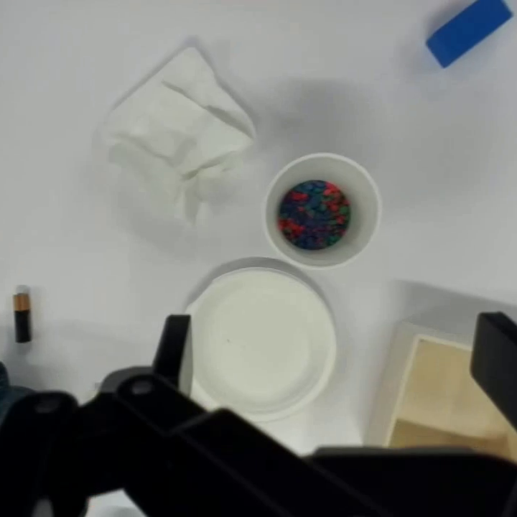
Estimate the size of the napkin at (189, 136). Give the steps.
Actual size ≈ 11.8 cm
Opposite edges: (133, 91), (230, 169)
Apparent size = sqrt((230 - 133)^2 + (169 - 91)^2) = 124 px
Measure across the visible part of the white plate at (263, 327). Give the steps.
Actual size ≈ 14.9 cm
Opposite edges: (258, 268), (266, 420)
Apparent size = sqrt((266 - 258)^2 + (420 - 268)^2) = 152 px
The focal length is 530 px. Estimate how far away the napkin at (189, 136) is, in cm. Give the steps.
Depth = focal length * actual size / apparent size = 530 * 11.8 / 124 = 50.4 cm
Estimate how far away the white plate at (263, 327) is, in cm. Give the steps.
Depth = focal length * actual size / apparent size = 530 * 14.9 / 152 = 52.0 cm
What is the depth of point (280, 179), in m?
0.40
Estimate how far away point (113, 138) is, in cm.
50.4
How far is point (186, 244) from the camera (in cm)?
51.4
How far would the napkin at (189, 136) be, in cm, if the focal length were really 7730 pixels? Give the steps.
Depth = focal length * actual size / apparent size = 7730 * 11.8 / 124 = 735.6 cm
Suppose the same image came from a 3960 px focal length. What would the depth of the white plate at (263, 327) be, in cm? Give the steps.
Depth = focal length * actual size / apparent size = 3960 * 14.9 / 152 = 388.2 cm
